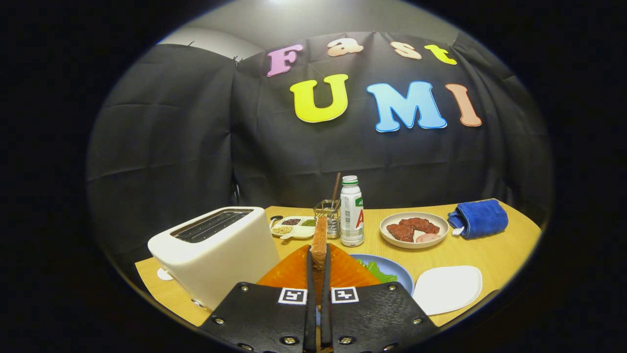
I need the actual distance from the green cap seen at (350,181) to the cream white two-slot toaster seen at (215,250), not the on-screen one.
Approximately 316 mm.
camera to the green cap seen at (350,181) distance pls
366 mm, roughly.
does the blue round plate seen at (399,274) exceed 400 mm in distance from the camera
no
